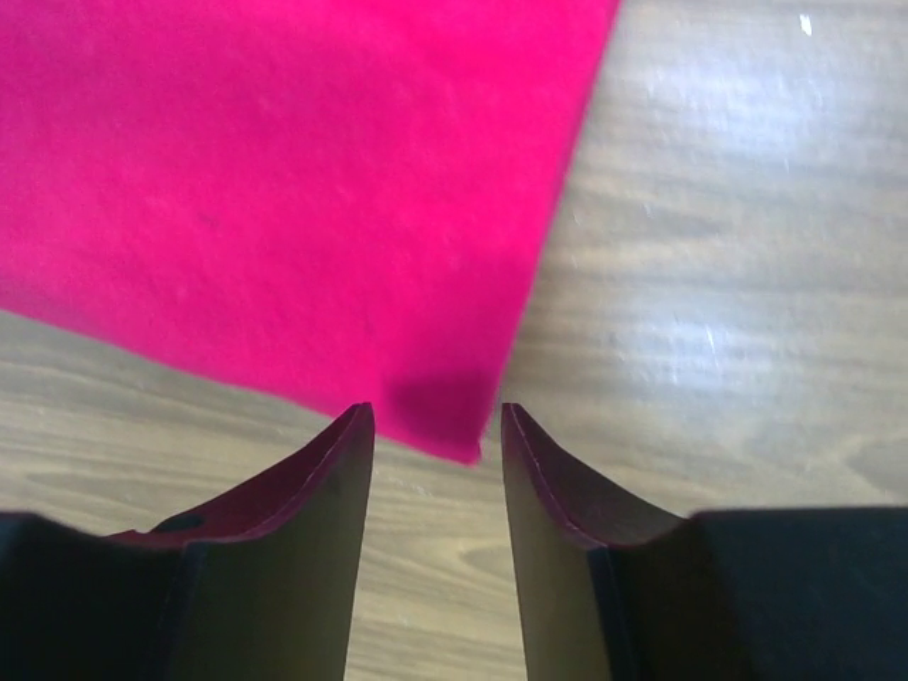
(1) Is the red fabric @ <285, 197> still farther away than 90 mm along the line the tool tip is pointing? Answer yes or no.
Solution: No.
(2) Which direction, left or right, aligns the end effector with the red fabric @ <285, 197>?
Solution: Left.
